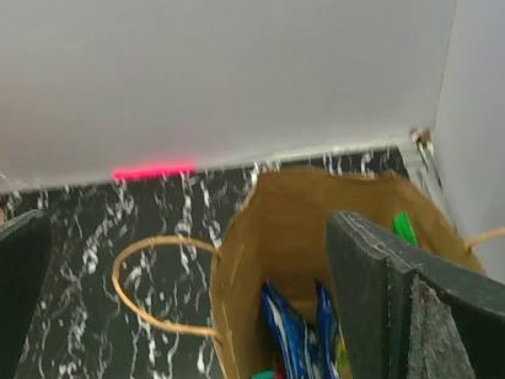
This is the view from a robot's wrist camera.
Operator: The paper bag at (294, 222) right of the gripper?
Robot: Yes
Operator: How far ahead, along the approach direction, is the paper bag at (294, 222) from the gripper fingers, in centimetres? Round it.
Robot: 18
